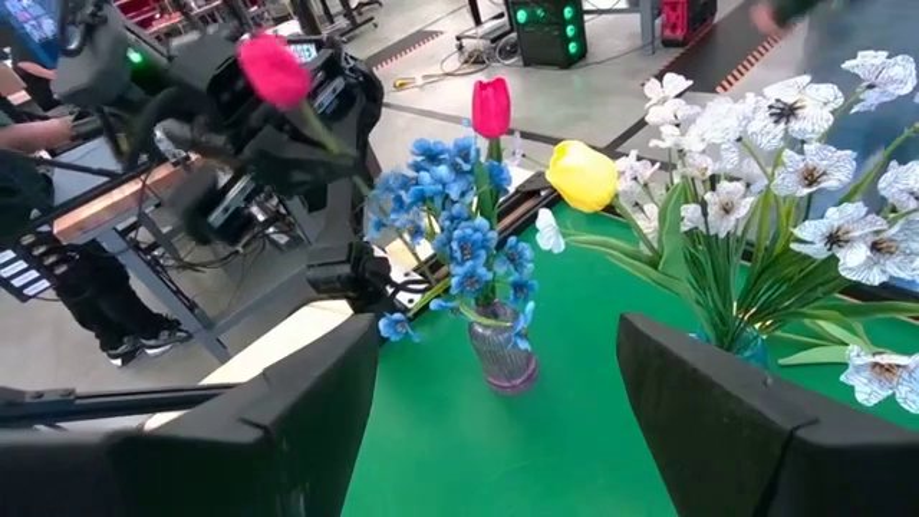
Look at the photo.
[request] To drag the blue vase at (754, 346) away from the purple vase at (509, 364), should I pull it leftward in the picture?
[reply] No
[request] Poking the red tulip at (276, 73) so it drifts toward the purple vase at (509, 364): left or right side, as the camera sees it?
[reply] Left
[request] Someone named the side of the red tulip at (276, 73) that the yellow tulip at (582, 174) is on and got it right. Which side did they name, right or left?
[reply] Right
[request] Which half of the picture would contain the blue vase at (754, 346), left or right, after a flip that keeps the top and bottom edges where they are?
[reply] Left
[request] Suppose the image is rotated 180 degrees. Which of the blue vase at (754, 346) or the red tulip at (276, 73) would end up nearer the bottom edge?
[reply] The red tulip
